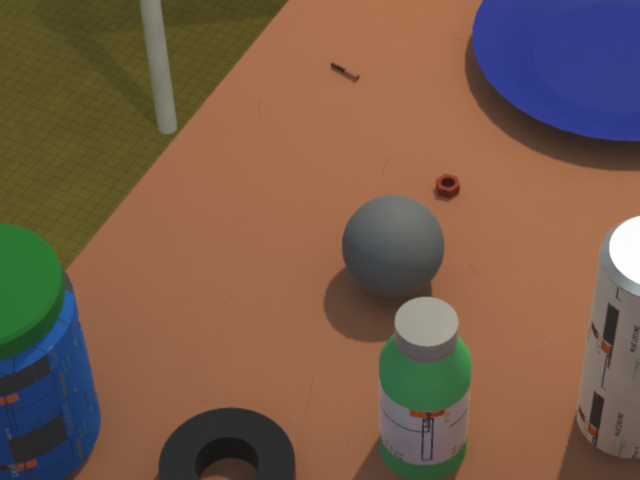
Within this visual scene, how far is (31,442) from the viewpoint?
0.782 meters

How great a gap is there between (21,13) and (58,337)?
6.056 feet

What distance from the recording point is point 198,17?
2501 mm

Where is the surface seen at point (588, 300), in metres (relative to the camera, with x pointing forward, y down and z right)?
(0.891, 0.034, 0.149)

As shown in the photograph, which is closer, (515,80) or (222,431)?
(222,431)

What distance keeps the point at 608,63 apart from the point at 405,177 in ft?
0.530

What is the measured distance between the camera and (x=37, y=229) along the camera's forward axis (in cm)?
220.9

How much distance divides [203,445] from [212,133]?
247mm

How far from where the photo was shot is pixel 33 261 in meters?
0.760

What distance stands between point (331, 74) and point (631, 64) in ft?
0.624

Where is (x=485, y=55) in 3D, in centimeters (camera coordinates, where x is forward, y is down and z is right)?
(100.4, -11.6, 10.4)

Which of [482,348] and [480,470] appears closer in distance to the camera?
[480,470]

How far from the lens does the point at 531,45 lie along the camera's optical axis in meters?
1.028

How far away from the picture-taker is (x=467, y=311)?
34.97 inches

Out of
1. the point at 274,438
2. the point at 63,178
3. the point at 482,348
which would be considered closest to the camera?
the point at 274,438

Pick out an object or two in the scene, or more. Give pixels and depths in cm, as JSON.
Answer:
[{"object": "nut", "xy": [446, 190], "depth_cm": 94.2}]

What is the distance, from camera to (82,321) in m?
0.892

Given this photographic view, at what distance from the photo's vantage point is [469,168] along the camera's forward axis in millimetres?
963
